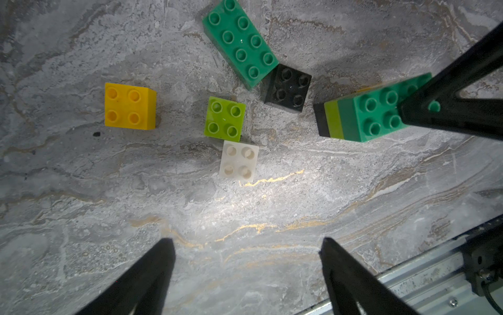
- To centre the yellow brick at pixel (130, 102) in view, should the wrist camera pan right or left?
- Left
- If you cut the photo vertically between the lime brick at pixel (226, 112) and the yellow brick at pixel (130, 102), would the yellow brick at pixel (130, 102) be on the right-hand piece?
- No
